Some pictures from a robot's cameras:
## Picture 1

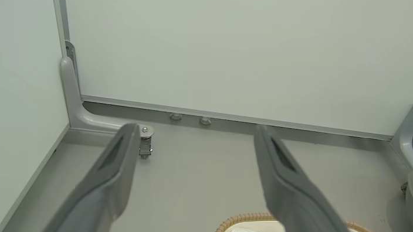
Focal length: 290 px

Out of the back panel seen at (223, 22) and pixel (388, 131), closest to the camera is the back panel seen at (223, 22).
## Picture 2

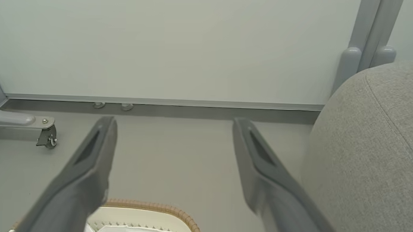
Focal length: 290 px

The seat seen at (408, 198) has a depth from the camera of 28.0 cm.
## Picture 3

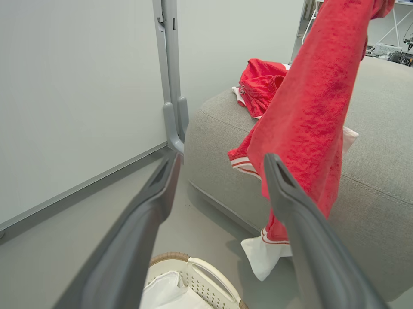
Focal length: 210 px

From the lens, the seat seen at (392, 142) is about 36.1 cm away.
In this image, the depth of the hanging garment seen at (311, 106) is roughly 18.9 cm.
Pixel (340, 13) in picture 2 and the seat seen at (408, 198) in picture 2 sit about 48.2 cm from each other.
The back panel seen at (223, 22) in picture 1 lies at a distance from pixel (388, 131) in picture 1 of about 60.4 cm.
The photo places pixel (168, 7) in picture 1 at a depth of 70.7 cm.
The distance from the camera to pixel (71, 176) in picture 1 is 69.1 cm.
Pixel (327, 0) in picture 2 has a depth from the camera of 64.1 cm.
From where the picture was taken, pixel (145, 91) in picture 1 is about 83.3 cm away.
